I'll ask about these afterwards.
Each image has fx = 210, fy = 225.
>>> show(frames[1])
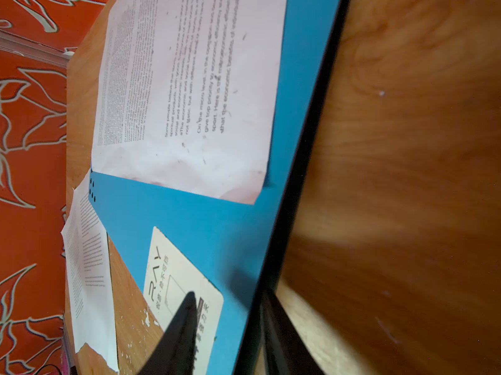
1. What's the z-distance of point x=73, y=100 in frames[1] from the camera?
About 464 mm from the camera.
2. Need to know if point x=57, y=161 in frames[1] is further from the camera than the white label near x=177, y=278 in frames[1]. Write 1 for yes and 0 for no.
1
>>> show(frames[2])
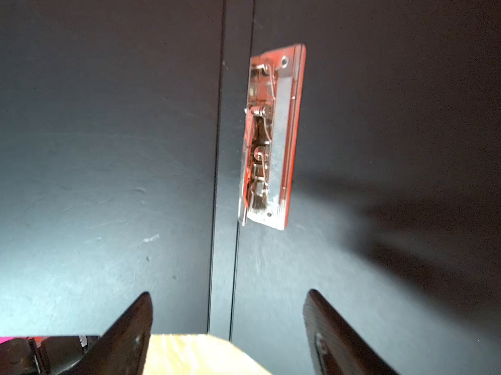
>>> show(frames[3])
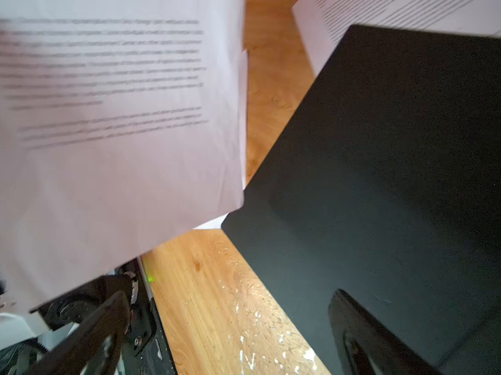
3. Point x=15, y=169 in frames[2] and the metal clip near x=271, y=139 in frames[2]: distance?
Looks like 175 mm.
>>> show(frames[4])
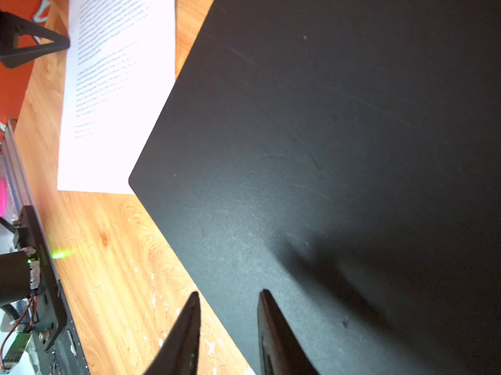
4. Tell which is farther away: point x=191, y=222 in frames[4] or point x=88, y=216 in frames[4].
That would be point x=88, y=216 in frames[4].
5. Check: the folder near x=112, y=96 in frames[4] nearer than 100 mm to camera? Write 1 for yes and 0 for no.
0
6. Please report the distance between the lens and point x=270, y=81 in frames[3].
Approximately 333 mm.
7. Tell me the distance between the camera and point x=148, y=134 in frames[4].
The depth is 182 mm.
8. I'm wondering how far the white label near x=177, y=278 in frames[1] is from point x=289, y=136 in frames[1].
Approximately 104 mm.
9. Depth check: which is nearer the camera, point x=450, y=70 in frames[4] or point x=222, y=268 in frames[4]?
Pretty sure it's point x=450, y=70 in frames[4].
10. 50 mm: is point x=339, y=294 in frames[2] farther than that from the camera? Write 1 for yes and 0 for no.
1
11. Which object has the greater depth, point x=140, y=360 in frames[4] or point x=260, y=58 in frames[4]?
point x=140, y=360 in frames[4]
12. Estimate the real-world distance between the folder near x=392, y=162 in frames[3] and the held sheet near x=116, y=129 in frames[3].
About 245 mm.
